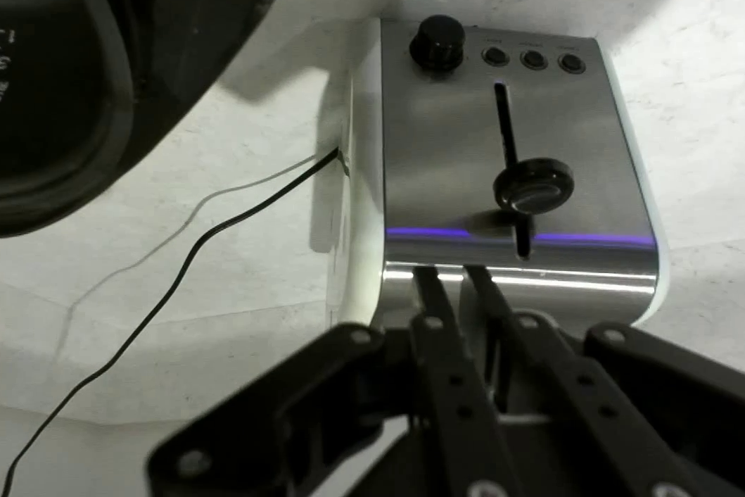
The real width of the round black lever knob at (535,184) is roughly 1.3in.
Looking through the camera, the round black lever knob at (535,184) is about 8.5in away.
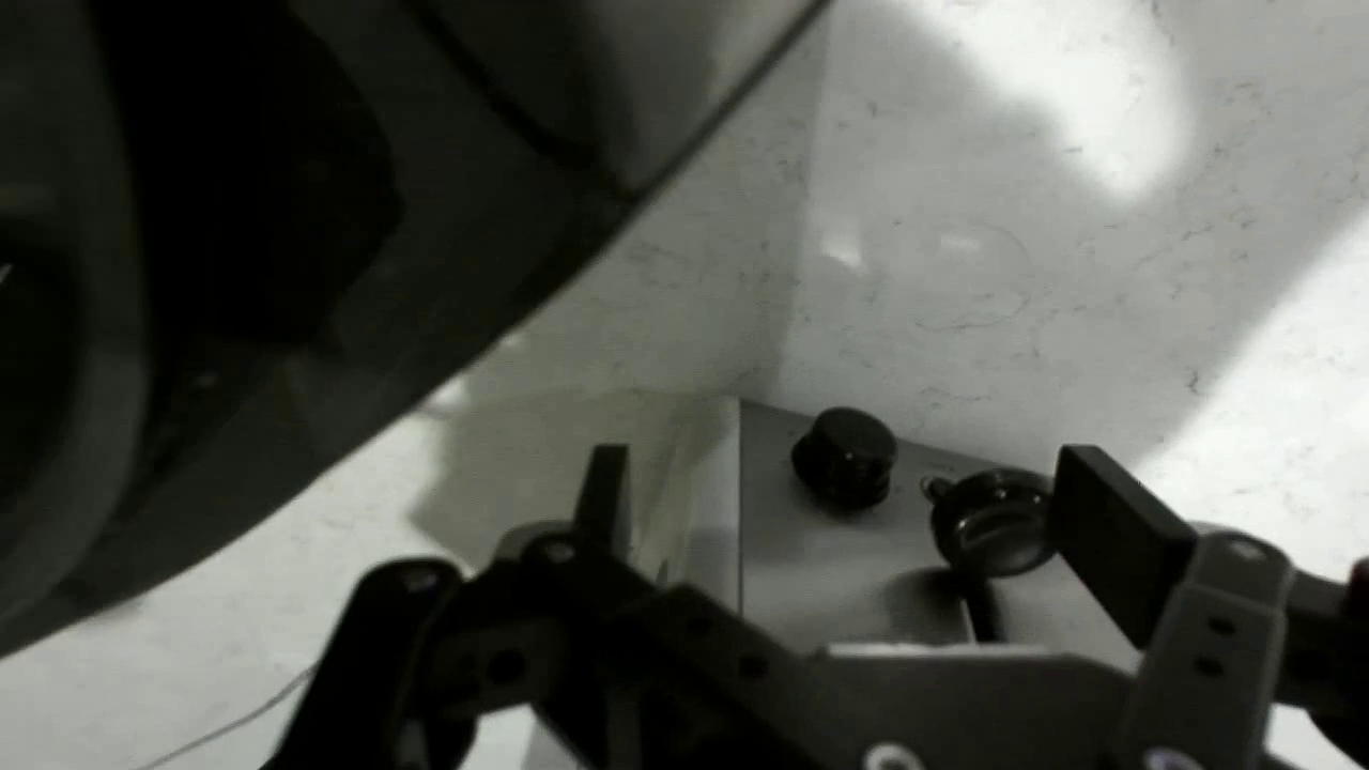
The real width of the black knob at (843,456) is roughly 1.0in.
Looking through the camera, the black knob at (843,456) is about 8.3in away.
